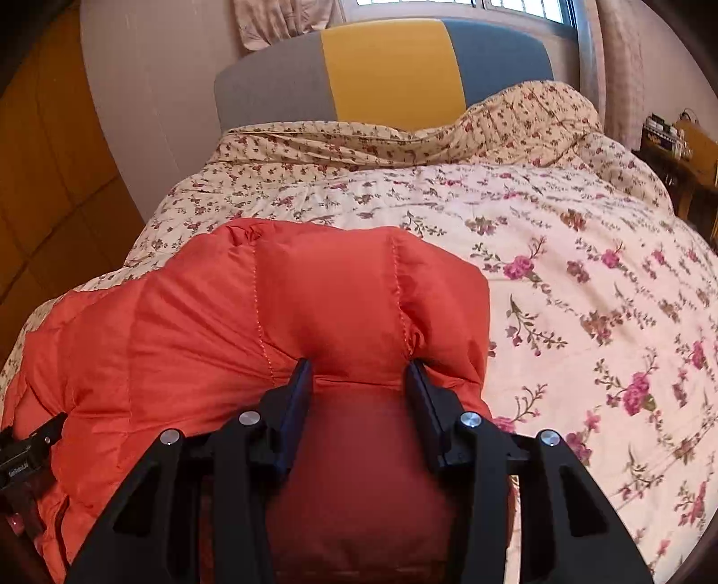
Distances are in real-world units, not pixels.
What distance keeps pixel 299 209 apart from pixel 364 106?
47.9 cm

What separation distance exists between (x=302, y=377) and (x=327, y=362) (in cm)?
1.4

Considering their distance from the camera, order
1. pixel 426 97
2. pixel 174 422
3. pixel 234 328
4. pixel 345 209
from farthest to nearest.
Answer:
pixel 426 97
pixel 345 209
pixel 234 328
pixel 174 422

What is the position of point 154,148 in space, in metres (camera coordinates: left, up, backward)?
(1.045, 0.782, -0.958)

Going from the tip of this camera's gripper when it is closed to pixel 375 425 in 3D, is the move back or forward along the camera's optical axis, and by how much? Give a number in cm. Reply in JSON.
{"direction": "back", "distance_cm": 3.9}

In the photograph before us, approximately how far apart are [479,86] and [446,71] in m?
0.11

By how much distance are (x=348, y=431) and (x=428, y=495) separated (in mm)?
37

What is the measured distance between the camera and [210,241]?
152mm

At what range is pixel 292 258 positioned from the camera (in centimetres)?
11.4

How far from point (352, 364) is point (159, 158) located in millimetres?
1561

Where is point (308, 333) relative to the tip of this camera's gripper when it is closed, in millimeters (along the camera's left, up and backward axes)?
(21, 24, 21)

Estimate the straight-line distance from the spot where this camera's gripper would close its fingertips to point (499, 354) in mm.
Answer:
74

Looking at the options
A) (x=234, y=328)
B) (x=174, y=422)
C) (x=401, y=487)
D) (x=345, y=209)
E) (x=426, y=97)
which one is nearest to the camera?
(x=401, y=487)

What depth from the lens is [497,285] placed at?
16.1 centimetres

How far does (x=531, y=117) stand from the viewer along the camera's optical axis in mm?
567

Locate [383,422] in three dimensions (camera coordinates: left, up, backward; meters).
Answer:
(-0.009, -0.043, -0.091)

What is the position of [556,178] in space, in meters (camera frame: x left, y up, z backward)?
(-0.361, 0.224, -0.371)

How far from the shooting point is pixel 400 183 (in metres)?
0.40

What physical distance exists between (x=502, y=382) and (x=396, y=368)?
0.197 ft

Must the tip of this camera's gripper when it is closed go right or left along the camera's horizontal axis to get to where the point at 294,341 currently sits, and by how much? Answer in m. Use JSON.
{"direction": "left", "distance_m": 0.027}

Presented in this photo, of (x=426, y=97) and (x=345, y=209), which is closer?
(x=345, y=209)

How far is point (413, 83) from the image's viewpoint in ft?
1.91

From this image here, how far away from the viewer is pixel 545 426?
0.322 ft

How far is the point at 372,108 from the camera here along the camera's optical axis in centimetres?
63.1

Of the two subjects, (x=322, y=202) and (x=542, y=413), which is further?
(x=322, y=202)

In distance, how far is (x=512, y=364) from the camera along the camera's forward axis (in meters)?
0.13

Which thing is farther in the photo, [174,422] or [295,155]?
[295,155]
